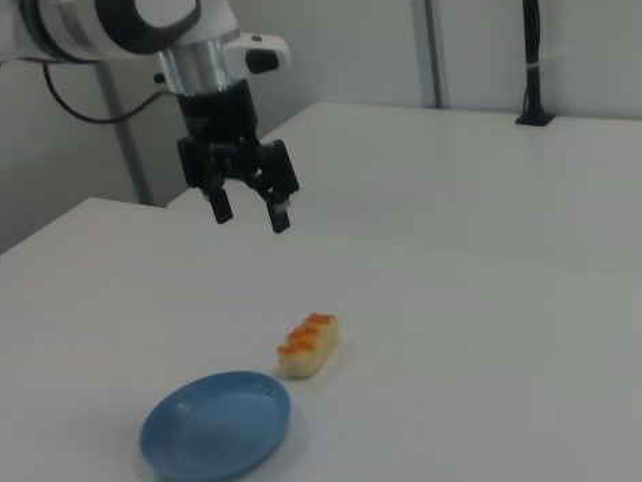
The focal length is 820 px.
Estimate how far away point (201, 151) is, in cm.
91.8
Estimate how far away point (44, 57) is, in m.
0.780
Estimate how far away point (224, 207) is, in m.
0.969
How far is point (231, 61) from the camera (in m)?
0.826
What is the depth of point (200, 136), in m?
0.864
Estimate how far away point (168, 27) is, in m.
0.741
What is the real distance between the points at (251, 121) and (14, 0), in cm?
24.5
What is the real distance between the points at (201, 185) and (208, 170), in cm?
4.3
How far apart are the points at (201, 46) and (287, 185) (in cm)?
16.5
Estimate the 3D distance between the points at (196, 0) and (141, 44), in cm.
7.2
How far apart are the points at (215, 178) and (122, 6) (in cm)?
25.4
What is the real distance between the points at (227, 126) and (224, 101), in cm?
2.7
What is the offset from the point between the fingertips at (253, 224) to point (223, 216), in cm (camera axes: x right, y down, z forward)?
-3.9, -1.1, 1.8
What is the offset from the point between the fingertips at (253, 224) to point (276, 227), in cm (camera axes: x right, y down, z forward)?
3.3, 0.6, -3.8
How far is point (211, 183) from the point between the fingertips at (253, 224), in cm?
6.5
